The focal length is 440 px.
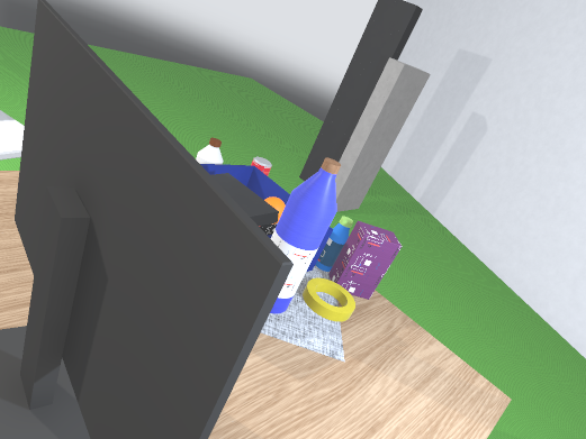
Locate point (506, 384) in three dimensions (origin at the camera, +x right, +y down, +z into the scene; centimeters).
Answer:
(110.8, 86.0, 230.6)

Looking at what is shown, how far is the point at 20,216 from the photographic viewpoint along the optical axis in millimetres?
608

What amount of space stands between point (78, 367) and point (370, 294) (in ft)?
2.364

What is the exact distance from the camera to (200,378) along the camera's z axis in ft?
0.854

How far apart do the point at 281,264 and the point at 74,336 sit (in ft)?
1.101

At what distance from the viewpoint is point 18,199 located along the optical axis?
61.6 centimetres

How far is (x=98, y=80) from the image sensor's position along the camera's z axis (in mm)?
376

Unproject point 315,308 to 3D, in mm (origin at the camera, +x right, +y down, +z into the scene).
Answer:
(46, 184, 901)

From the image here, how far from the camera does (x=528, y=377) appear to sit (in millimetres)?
2450

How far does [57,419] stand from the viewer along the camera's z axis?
489mm

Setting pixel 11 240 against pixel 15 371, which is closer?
pixel 15 371

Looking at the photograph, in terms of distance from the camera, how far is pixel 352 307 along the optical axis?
3.065ft

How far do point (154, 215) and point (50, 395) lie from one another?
341mm

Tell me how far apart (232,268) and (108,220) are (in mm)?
181

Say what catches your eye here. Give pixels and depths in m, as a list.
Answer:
- box (364,259): 0.980 m
- bottle (334,244): 1.039 m

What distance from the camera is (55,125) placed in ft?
1.548

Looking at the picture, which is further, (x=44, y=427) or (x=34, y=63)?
(x=34, y=63)
